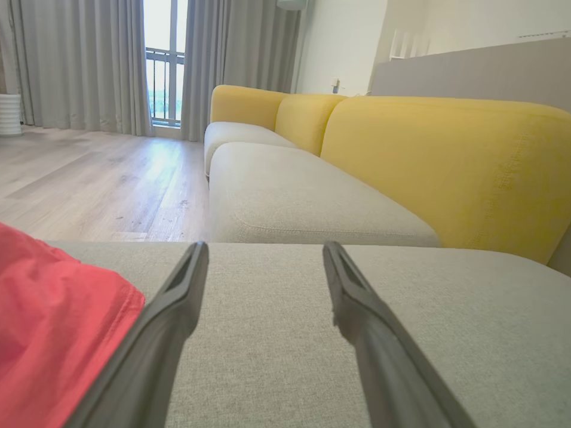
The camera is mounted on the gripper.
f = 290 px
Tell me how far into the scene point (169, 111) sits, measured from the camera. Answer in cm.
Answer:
Looks like 343.2 cm.
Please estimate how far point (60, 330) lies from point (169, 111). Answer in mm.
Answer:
Around 3695 mm, point to point.
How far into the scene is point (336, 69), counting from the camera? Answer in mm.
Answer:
Looks like 2321 mm.
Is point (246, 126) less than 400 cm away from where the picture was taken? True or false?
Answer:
True.
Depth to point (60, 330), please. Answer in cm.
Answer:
Estimated at 19.7 cm.
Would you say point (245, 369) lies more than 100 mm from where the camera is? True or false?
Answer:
True.
